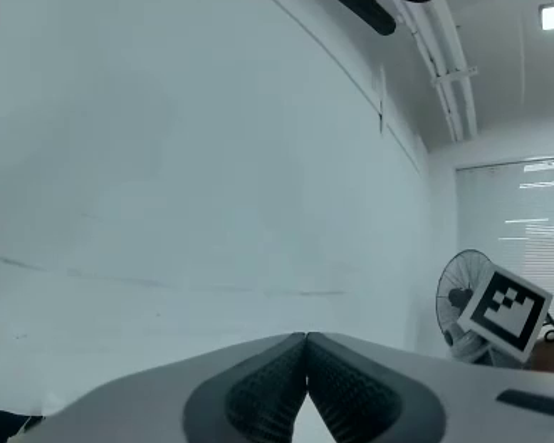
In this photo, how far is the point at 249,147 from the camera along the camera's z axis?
1.848ft

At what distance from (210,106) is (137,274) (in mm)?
413

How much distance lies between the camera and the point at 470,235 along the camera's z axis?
1.426 m

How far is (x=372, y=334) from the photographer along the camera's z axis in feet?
3.054

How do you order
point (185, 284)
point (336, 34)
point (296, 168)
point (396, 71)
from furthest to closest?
point (396, 71) → point (336, 34) → point (296, 168) → point (185, 284)

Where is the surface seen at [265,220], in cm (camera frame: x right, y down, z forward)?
(-3.1, -0.4, 58.5)

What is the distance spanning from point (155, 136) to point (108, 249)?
0.245 metres

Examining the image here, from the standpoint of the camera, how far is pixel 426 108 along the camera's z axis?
6.151 feet

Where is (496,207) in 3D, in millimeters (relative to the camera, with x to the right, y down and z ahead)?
(1865, -143, 1297)

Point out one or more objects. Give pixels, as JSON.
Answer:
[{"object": "fan", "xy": [456, 281]}]

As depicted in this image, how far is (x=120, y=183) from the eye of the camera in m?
0.375

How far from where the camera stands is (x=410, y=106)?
161.6 cm

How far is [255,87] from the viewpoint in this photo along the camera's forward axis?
1.895 ft

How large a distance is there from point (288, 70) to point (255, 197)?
18.73 inches

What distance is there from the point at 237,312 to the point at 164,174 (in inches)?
14.20

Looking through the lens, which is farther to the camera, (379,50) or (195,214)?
(379,50)

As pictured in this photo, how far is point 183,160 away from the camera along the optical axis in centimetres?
45.4

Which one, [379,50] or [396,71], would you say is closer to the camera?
[379,50]
